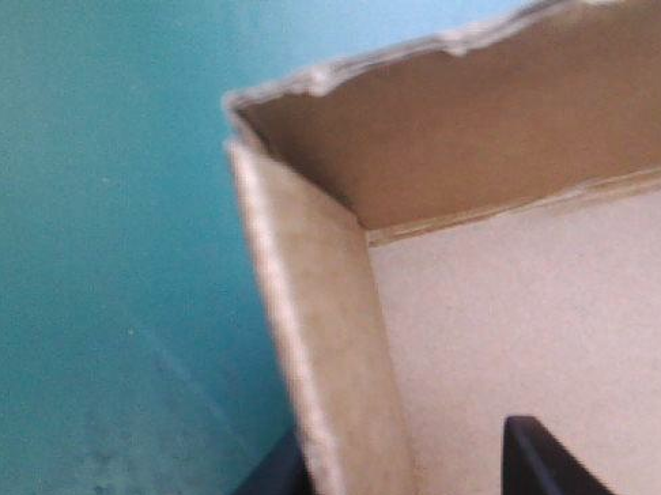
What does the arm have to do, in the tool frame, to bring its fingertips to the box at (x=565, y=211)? right by 4.0 centimeters; up by 3.0 centimeters; forward by 6.9 centimeters
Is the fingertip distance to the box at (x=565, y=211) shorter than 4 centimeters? no
